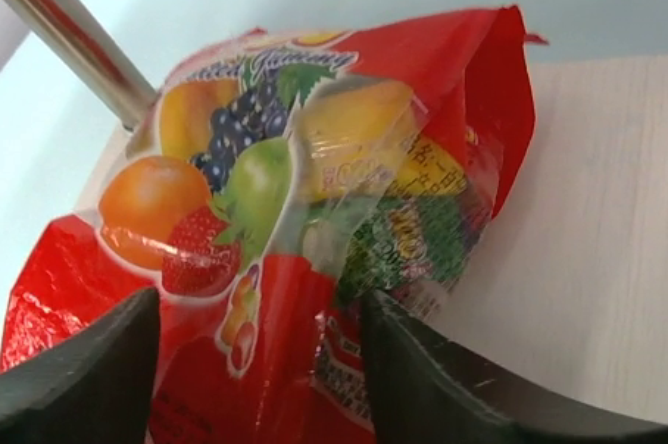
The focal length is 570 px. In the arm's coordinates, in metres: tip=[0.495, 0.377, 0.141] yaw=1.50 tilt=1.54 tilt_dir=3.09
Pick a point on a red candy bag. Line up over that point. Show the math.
Red candy bag: pixel (303, 174)
Where the gripper would land: (259, 299)
Gap right in the picture: about 0.023 m
Gap up in the picture: about 0.019 m
Picture right, in the arm's axes = (cos(yaw), sin(yaw)) = (cos(1.50), sin(1.50)) = (0.071, 0.997)
Picture up, in the arm's axes = (-sin(yaw), cos(yaw)) = (-0.997, 0.071)
Move = gap right * picture right + gap up * picture up = 0.023 * (0.071, 0.997) + 0.019 * (-0.997, 0.071) = (-0.017, 0.024) m
Target = tip + move = (0.495, 0.377) + (-0.017, 0.024) = (0.478, 0.401) m
Length of the move = sqrt((-0.017)^2 + 0.024^2) = 0.029 m
Lined up before moving (within 0.02 m)? 0.029 >= 0.02, so no
